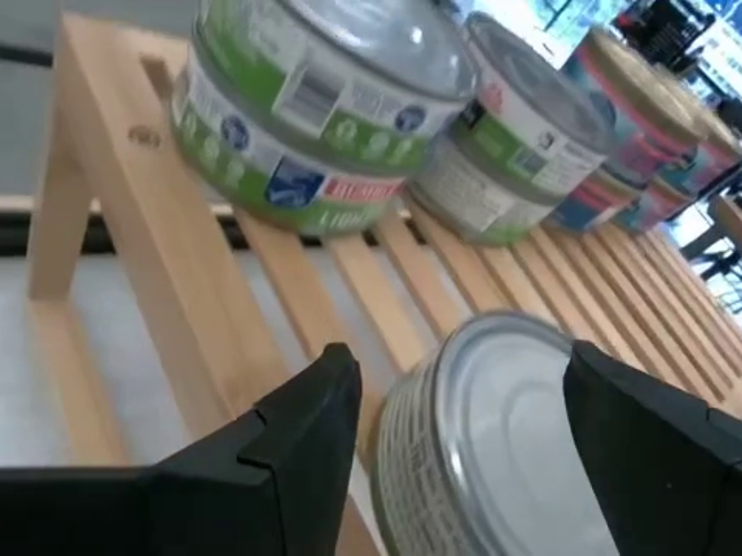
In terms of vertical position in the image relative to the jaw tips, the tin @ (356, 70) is further up.
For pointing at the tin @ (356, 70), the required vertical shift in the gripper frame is up.
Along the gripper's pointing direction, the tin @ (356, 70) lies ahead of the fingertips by 0.04 m.
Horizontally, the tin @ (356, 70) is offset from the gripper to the left.
